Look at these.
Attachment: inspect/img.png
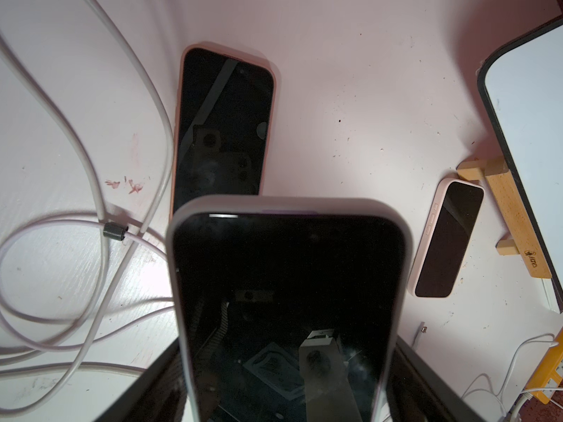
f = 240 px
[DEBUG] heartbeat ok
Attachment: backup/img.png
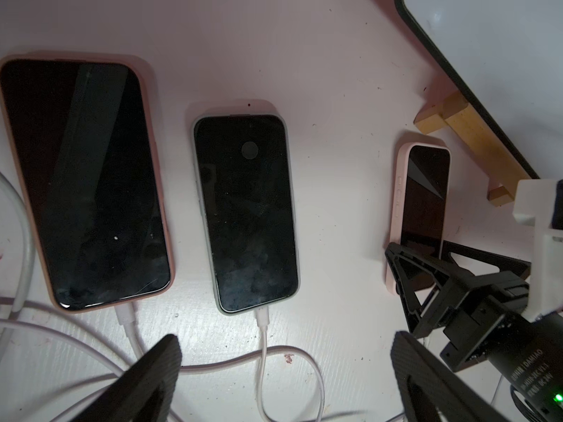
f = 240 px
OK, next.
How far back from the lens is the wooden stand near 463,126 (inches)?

Approx. 8.0 inches.

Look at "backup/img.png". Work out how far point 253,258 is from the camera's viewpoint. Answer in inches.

Approx. 7.9 inches.

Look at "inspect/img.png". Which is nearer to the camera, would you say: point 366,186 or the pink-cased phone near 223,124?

The pink-cased phone near 223,124.

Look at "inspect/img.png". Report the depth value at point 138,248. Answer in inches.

Approx. 8.2 inches.

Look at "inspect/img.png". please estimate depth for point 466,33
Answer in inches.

Approx. 10.0 inches.

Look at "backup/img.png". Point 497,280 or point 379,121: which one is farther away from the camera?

Point 379,121.

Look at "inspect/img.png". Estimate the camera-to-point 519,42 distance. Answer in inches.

Approx. 7.0 inches.

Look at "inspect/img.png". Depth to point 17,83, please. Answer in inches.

Approx. 6.4 inches.

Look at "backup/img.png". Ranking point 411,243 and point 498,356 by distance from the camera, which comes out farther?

Point 411,243.

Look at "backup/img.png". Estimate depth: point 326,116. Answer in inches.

Approx. 8.5 inches.

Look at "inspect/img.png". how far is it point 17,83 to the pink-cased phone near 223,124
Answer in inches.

Approx. 5.3 inches.

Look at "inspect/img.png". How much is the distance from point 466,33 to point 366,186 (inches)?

Approx. 7.6 inches.

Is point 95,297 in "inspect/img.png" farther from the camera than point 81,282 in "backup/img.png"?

Yes.

